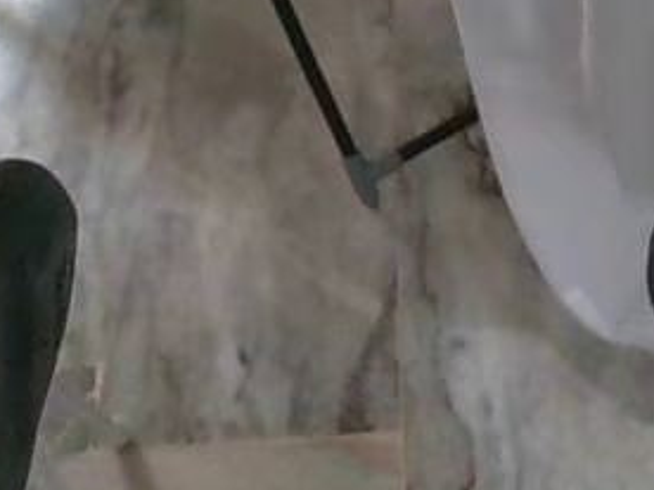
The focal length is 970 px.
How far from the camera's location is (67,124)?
123.6 cm

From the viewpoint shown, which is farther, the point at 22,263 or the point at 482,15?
the point at 482,15

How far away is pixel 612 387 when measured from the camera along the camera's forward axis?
862 millimetres

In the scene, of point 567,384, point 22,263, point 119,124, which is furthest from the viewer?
point 119,124

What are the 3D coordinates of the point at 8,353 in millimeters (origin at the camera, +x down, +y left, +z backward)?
(9, 27, -82)

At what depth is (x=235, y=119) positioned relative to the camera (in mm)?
1165

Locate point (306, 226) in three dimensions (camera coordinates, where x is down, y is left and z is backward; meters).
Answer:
(-0.021, 0.022, -1.040)

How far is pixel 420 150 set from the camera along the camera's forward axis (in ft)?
3.479

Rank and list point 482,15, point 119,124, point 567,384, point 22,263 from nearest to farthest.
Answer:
point 22,263
point 482,15
point 567,384
point 119,124

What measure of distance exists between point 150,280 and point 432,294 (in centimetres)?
30.8

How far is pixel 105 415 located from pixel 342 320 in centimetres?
25.0

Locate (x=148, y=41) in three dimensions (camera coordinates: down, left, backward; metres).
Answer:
(-0.278, 0.244, -1.296)

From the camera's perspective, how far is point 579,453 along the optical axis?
835 mm

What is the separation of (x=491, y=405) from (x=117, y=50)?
73.3cm

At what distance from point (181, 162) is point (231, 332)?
258mm

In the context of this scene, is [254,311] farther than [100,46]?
No

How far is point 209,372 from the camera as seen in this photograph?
3.159ft

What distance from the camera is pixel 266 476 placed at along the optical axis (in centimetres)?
88.8

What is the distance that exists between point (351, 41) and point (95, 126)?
0.342 metres

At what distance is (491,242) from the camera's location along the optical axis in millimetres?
974

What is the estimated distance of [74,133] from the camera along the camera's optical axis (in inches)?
48.14

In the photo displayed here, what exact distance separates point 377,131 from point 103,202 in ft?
1.095
